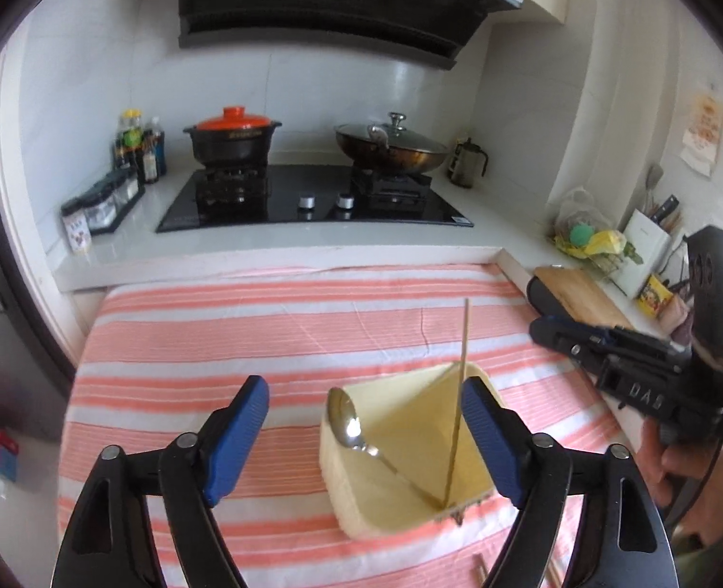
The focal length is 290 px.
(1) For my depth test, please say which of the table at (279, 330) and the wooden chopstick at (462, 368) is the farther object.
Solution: The table is the more distant one.
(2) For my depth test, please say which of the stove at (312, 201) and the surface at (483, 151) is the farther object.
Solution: The surface at (483, 151) is the more distant one.
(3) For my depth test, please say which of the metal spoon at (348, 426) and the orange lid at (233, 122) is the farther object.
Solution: The orange lid is the more distant one.
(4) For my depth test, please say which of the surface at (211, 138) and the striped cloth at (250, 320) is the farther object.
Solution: The surface at (211, 138) is the more distant one.
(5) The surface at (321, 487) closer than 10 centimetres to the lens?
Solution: no
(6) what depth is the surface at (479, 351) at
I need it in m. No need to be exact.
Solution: The depth is 0.46 metres.
